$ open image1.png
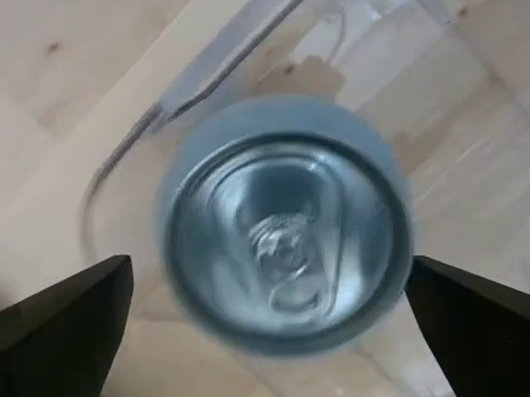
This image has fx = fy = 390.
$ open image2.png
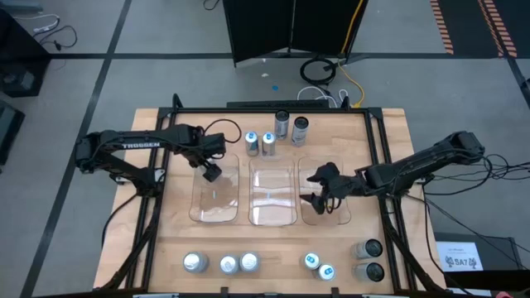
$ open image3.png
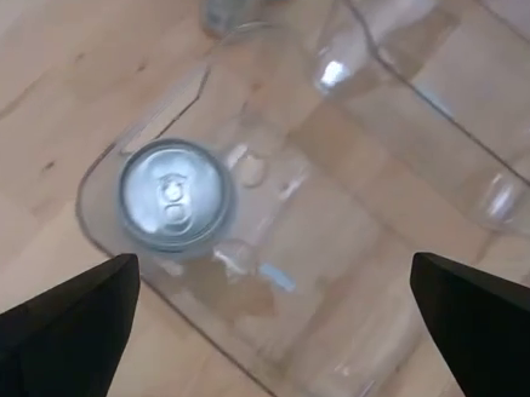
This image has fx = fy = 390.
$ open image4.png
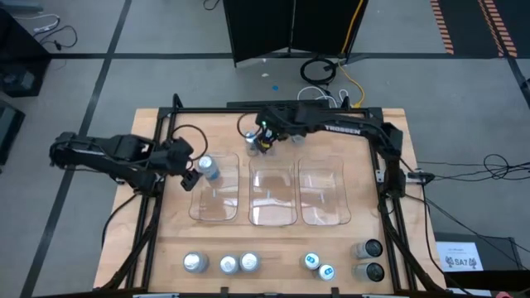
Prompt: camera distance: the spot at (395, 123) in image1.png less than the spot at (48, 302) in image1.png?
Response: no

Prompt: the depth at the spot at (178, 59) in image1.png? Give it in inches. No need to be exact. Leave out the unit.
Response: 8

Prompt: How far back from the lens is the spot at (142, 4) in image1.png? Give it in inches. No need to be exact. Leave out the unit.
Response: 7

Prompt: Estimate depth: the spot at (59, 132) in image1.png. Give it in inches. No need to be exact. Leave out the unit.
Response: 8

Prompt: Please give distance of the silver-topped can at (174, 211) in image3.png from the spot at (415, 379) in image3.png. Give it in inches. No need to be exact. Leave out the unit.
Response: 10

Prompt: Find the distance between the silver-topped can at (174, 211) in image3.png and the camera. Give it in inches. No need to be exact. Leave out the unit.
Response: 8

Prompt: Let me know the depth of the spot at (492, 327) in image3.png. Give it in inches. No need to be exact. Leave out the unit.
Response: 3

